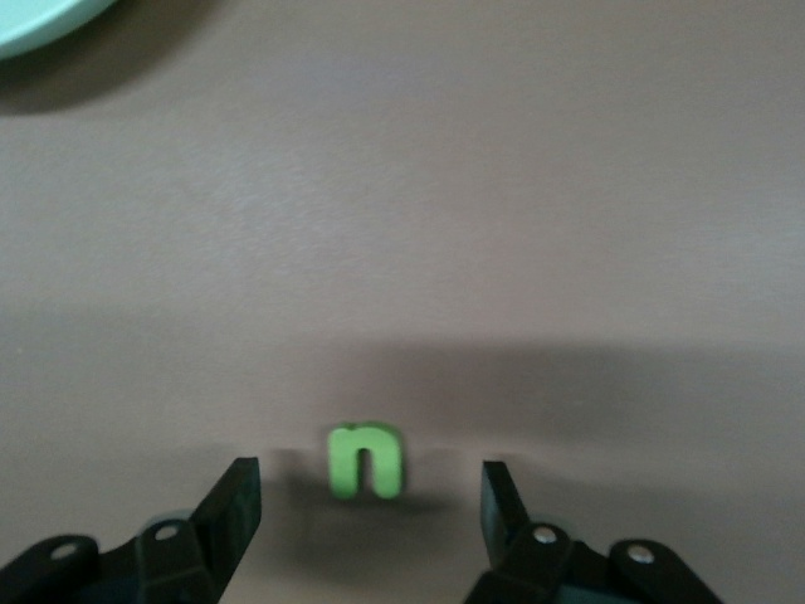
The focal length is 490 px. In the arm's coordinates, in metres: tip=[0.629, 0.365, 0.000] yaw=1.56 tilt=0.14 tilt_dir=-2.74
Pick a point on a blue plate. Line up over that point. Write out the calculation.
Blue plate: at (32, 24)
Spot straight below the gripper: (373, 481)
Error right in the picture ≈ -0.099 m
Error up in the picture ≈ 0.145 m
Picture right, in the arm's axes = (cos(yaw), sin(yaw)) = (cos(1.56), sin(1.56)) = (0.011, 1.000)
Picture up, in the arm's axes = (-sin(yaw), cos(yaw)) = (-1.000, 0.011)
Move = error right × picture right + error up × picture up = -0.099 × (0.011, 1.000) + 0.145 × (-1.000, 0.011) = (-0.146, -0.097) m
New position = tip + move = (0.629, 0.365) + (-0.146, -0.097) = (0.483, 0.268) m
Distance to move = √((-0.146)² + (-0.097)²) = 0.175 m
Lined up to begin with (within 0.02 m)? 0.175 ≥ 0.02, so no
